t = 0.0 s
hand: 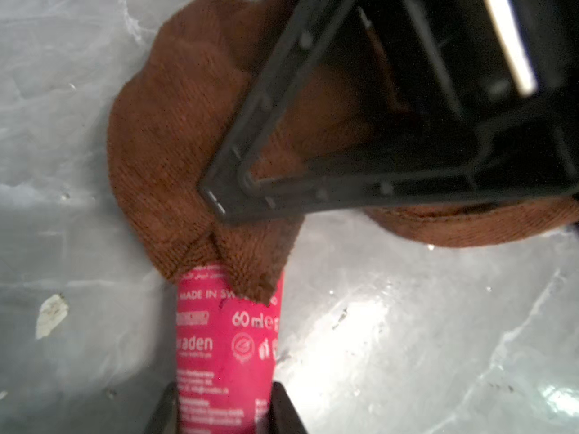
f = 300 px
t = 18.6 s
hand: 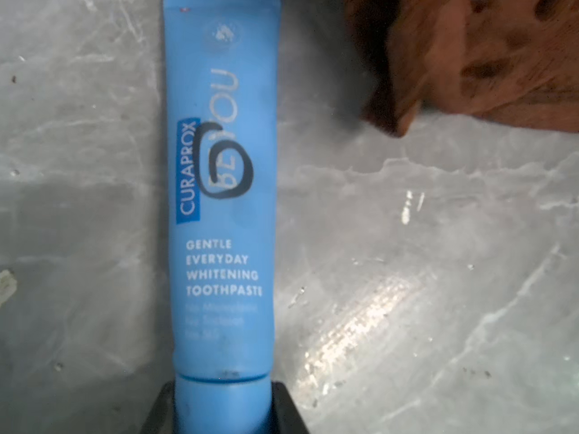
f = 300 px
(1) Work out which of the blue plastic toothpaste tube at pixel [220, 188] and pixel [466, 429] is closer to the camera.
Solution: the blue plastic toothpaste tube at pixel [220, 188]
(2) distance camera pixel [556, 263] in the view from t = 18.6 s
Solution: 13.8 cm
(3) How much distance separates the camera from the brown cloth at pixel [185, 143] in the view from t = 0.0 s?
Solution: 8.9 cm
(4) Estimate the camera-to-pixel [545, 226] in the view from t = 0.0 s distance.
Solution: 14.1 cm
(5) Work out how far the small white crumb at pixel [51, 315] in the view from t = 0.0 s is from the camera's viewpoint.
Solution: 8.5 cm
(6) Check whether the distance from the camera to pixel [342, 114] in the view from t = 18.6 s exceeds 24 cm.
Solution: nope
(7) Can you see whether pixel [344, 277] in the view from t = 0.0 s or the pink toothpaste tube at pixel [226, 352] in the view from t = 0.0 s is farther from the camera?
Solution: pixel [344, 277] in the view from t = 0.0 s
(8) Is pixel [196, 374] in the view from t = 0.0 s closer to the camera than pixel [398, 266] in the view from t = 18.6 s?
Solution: yep
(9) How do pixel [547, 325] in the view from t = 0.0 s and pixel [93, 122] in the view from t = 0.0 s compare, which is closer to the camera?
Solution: pixel [93, 122] in the view from t = 0.0 s
